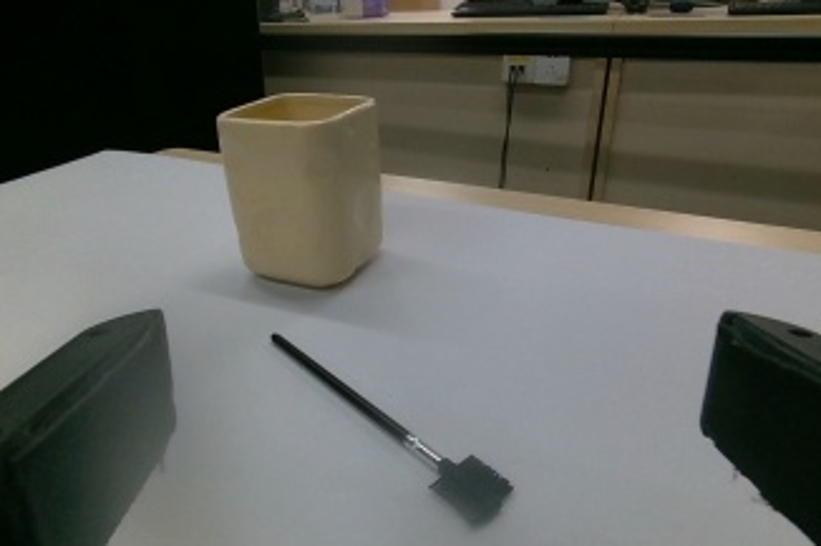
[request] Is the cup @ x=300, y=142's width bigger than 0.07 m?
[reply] Yep.
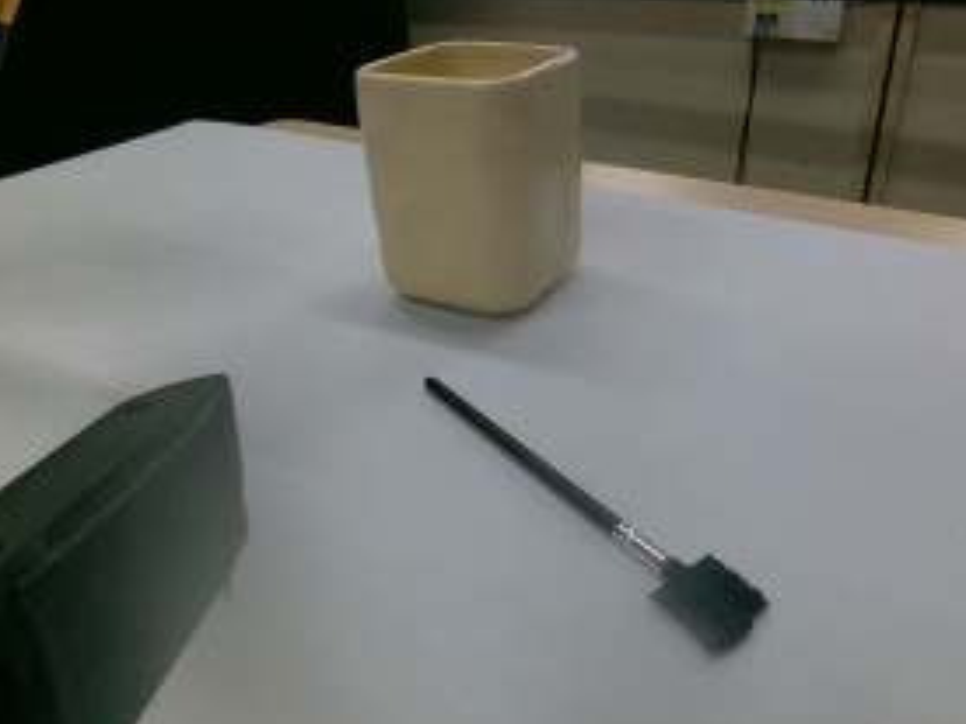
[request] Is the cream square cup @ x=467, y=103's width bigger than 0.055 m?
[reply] Yep.
